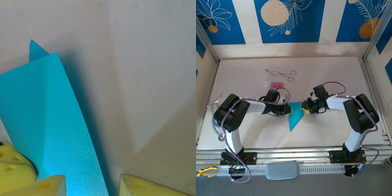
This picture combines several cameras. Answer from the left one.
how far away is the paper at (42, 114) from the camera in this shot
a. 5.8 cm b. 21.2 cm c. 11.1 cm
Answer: c
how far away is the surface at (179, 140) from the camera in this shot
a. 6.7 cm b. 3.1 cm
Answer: a
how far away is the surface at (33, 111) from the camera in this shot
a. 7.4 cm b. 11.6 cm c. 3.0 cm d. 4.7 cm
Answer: b
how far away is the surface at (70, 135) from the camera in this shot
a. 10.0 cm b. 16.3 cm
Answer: a
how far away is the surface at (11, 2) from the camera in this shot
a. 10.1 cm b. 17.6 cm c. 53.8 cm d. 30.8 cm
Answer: a
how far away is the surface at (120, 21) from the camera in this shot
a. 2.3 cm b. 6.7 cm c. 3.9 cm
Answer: b
